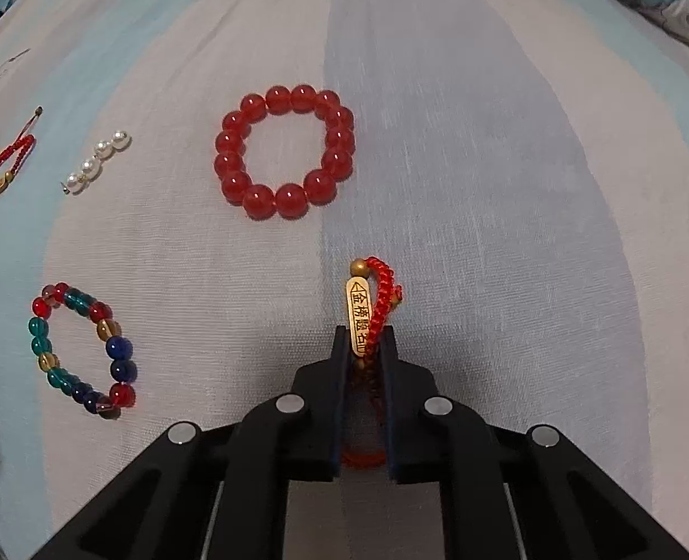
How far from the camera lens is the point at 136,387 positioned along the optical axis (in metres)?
0.116

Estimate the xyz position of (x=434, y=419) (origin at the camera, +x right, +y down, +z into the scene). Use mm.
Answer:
(20, 32, 74)

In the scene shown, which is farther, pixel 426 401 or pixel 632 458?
pixel 632 458

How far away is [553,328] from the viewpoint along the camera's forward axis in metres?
0.122

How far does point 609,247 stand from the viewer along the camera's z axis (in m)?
0.134

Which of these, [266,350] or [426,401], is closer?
[426,401]

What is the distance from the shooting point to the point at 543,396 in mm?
114

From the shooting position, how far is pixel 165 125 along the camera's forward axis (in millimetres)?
161

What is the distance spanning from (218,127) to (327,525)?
184mm

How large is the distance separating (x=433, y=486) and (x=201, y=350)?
9.8 centimetres

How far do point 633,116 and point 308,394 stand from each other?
0.285m

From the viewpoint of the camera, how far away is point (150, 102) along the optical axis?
0.171 meters

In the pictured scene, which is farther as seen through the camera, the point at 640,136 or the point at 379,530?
the point at 640,136

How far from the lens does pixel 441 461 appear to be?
0.218 ft

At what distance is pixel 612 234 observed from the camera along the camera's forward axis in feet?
0.447

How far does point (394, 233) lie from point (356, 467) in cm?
9.0

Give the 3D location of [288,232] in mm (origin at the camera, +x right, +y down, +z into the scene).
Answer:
(-23, -19, 138)

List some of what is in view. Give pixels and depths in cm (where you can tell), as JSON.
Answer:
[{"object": "gold tag", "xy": [361, 309], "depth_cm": 12.2}, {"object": "multicoloured glass bead bracelet", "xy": [83, 354]}, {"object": "red bead bracelet", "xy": [285, 154]}]
